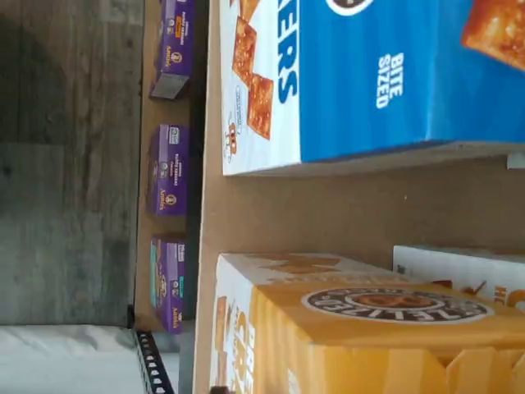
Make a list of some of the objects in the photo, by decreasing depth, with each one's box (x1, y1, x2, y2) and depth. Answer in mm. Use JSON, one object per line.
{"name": "purple snack box", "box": [150, 236, 185, 334], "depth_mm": 754}
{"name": "purple snack box", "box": [150, 0, 194, 99], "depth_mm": 753}
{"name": "purple snack box", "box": [148, 125, 189, 216], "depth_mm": 750}
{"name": "white box", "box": [393, 245, 525, 311], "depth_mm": 265}
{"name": "blue cracker box", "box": [220, 0, 525, 175], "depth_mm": 164}

